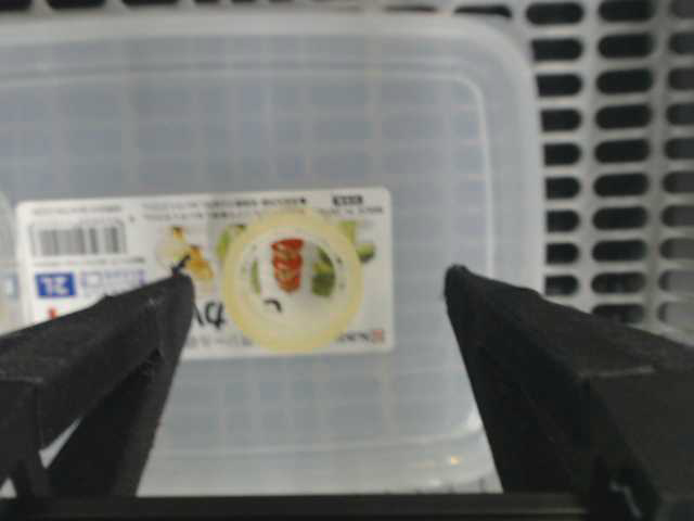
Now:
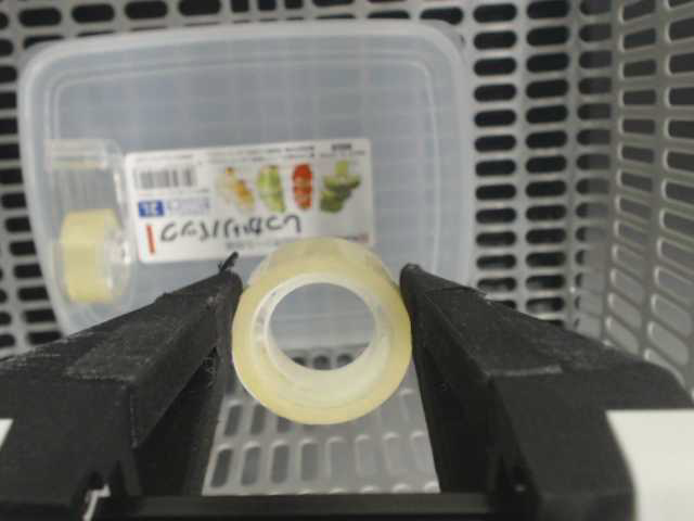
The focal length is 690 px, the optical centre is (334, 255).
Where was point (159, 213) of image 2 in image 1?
[69, 292]
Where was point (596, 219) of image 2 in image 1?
[683, 294]
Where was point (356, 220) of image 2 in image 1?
[367, 310]
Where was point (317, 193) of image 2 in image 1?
[309, 268]
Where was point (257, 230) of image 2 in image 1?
[217, 321]
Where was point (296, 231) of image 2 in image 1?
[277, 324]
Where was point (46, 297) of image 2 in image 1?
out of view
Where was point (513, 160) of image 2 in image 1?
[574, 212]
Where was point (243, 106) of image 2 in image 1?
[199, 136]
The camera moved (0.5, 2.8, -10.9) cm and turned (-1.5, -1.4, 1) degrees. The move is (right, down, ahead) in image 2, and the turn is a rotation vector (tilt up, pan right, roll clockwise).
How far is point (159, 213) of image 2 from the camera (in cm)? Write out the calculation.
Same point in image 1: (69, 292)
Lens distortion: small
With the camera's turn undone = (69, 292) rotated by (1.5, 1.4, -1) degrees = (89, 278)
Disparity in x = 89 - 159 = -70 px
Pixels from centre = 89 - 334 = -245 px
Depth = (focal length · move right - pixels from centre · move ahead) / disparity = (690 · 0.5 - (-245) · (-10.9)) / (-70) = (345 - 2670.5) / (-70) = -2325.5 / (-70) = 33.2 cm
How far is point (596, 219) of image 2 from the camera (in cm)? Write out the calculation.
Same point in image 1: (683, 294)
Lens distortion: small
With the camera's turn undone = (683, 294) rotated by (1.5, 1.4, -1) degrees = (705, 270)
Disparity in x = 705 - 596 = 109 px
Pixels from centre = 705 - 334 = 371 px
Depth = (focal length · move right - pixels from centre · move ahead) / disparity = (690 · 0.5 - 371 · (-10.9)) / 109 = (345 - (-4043.9)) / 109 = 4388.9 / 109 = 40.3 cm
